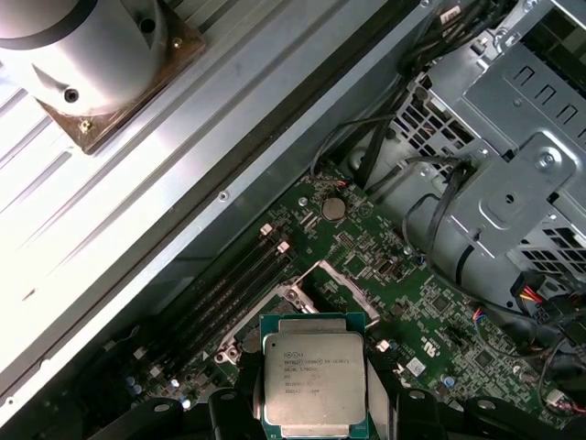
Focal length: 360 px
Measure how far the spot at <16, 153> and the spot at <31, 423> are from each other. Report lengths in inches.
~9.9 in

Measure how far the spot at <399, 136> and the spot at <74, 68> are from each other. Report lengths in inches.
~11.0 in

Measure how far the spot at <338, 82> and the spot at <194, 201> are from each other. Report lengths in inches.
~3.5 in

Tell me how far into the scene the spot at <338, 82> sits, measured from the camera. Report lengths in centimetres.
~17.5 cm

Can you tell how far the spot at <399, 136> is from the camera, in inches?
~13.1 in

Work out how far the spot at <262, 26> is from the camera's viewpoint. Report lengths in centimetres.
~34.6 cm

